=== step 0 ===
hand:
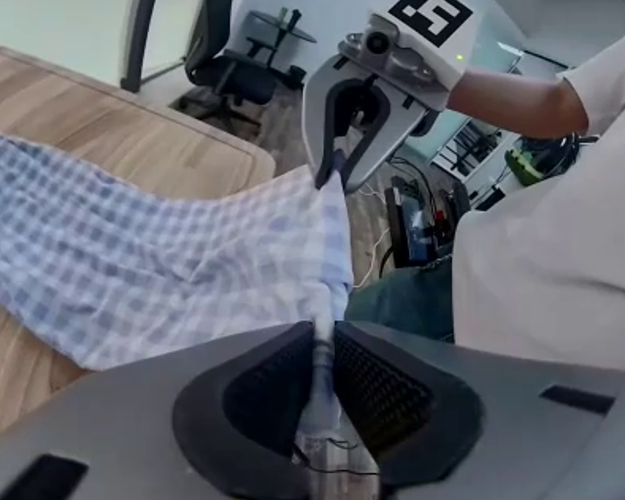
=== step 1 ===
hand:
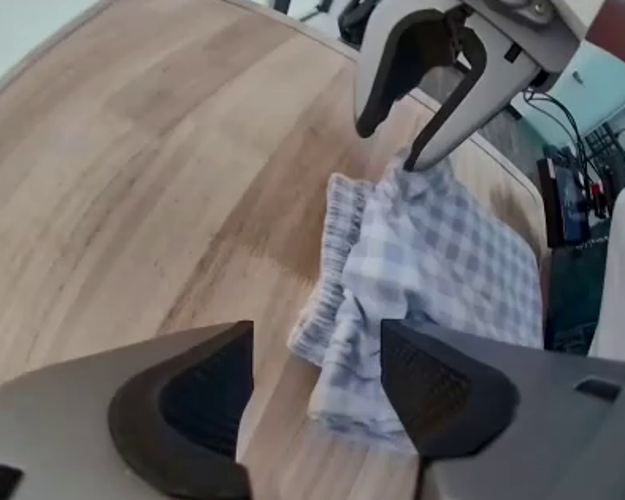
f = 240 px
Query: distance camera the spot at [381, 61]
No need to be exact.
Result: Approx. 0.1 metres.
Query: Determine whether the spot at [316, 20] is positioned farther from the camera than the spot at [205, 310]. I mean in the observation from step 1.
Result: Yes.
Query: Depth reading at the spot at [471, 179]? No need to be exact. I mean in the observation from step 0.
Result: Approx. 2.7 metres.
